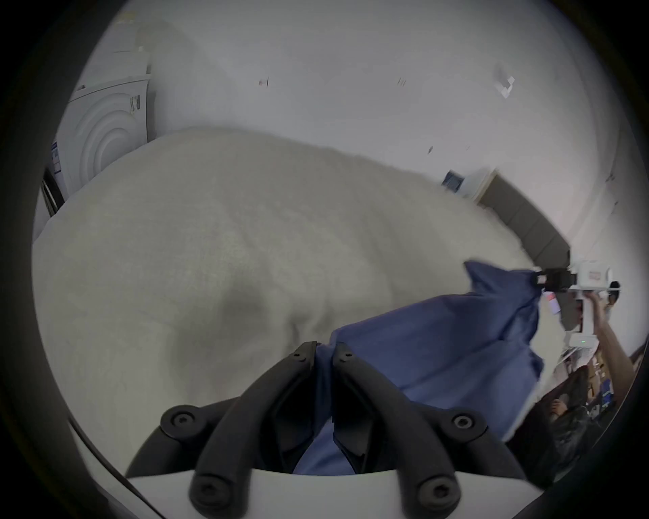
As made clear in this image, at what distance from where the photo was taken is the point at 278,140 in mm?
704

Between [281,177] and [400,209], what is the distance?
1.093ft

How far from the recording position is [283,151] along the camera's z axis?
0.602 m

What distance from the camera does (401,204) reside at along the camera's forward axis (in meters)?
0.535

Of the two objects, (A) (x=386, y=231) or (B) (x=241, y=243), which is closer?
(B) (x=241, y=243)

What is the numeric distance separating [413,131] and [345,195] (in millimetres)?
820

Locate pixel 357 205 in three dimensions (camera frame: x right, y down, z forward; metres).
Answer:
(0.077, -0.130, 0.437)

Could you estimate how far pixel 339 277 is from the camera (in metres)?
0.272

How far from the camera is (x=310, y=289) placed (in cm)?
24.4

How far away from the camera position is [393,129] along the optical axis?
84.3 cm

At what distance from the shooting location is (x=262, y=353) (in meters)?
0.174

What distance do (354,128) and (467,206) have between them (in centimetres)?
77.9

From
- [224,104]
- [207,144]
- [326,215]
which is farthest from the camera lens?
[224,104]

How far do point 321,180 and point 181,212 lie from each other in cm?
34.9

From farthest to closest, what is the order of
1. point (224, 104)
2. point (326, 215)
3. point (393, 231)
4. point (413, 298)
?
point (224, 104), point (393, 231), point (326, 215), point (413, 298)

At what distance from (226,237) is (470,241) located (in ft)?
2.367

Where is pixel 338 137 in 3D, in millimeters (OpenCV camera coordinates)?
(68, -638, 868)

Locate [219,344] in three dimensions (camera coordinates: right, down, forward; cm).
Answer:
(-10.7, 8.7, 16.5)

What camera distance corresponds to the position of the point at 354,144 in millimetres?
901

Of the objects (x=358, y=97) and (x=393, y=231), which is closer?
(x=393, y=231)

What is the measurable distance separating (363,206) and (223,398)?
44.6 cm

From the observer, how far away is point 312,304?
231 mm
